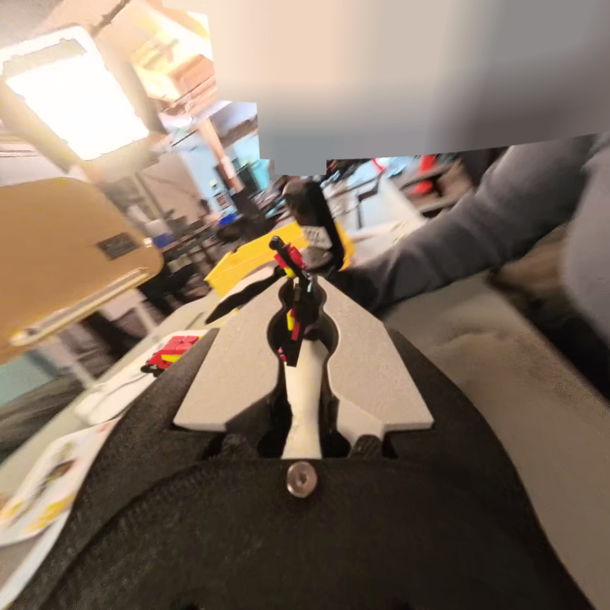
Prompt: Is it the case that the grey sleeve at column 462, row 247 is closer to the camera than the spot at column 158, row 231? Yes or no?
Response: yes

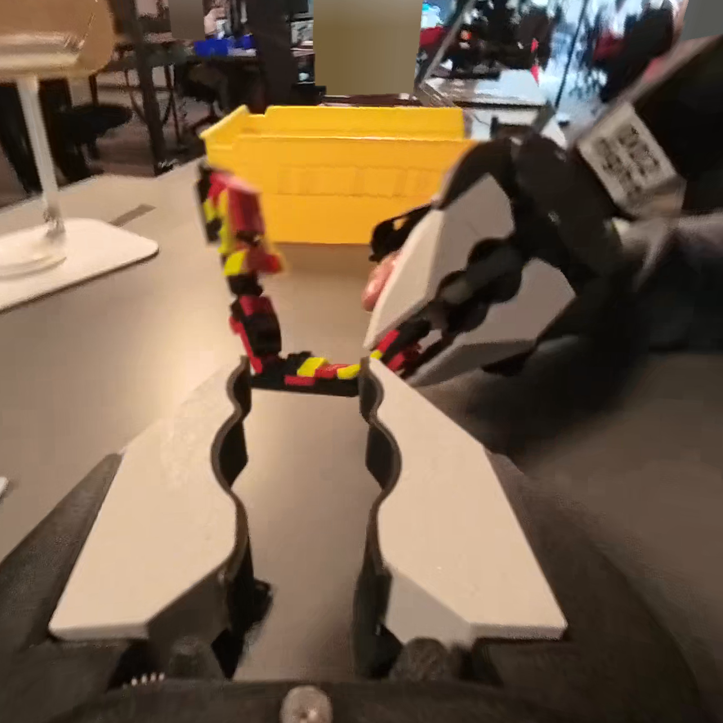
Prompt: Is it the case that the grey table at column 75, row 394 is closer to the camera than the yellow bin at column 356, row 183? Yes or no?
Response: yes

